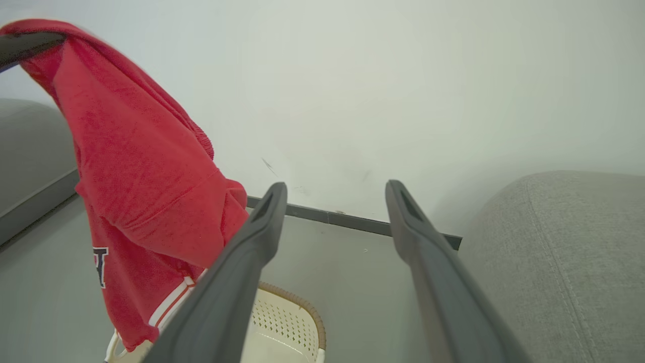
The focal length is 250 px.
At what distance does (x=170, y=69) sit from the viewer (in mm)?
539

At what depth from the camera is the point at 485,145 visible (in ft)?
1.336

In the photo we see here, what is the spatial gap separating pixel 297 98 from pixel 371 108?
0.142m

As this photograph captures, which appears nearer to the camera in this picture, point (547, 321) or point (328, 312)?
point (547, 321)

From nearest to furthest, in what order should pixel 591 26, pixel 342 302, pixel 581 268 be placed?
pixel 581 268 < pixel 591 26 < pixel 342 302

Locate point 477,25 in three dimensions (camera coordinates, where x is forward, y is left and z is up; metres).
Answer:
(0.315, -0.198, 0.197)

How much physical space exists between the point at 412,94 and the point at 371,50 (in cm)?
9.5

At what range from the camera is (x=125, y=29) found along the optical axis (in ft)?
1.684

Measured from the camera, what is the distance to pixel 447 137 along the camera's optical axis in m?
0.421

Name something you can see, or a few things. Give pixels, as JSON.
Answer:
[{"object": "garment", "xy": [140, 176]}]

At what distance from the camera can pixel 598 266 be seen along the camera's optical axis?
6.96 inches

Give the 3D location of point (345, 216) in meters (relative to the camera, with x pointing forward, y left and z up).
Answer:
(0.630, -0.055, -0.096)

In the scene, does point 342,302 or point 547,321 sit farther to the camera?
point 342,302

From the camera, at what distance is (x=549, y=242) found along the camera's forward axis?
8.29 inches

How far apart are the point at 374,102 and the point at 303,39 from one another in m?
0.155

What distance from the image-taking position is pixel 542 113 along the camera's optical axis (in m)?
0.349

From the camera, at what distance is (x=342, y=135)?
0.490m

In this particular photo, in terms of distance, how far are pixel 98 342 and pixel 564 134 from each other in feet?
2.981
